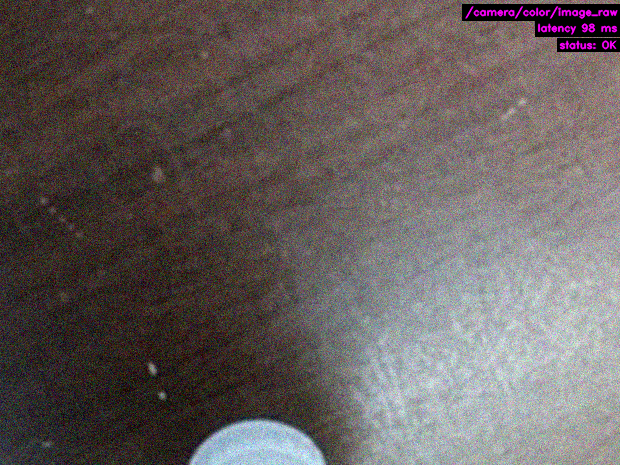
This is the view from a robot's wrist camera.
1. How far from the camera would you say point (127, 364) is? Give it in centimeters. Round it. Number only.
11
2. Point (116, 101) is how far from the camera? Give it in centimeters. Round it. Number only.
11
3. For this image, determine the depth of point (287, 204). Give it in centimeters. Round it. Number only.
12
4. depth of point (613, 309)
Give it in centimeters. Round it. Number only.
13
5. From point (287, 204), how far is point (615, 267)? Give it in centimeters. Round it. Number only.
8
